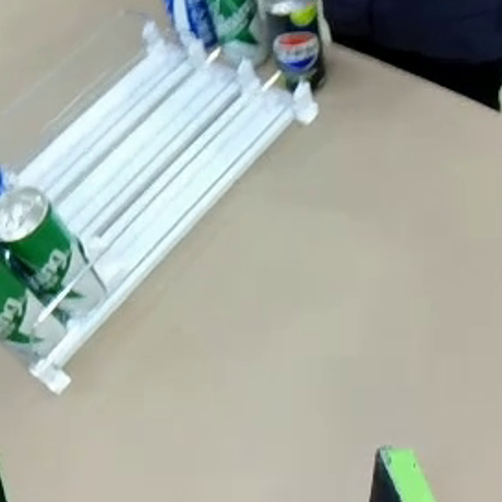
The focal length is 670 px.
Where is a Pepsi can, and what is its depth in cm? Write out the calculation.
Pixel: (290, 6)
Edges: (270, 42), (319, 33)
Size in the image = sqrt((319 - 270)**2 + (42 - 33)**2) = 50 px
Actual size ~ 4.9 cm
Depth = focal length * actual size / size in the image = 670 * 4.9 / 50 = 65.7 cm
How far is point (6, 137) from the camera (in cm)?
77.1
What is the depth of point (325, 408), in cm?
51.0
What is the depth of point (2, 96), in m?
0.82
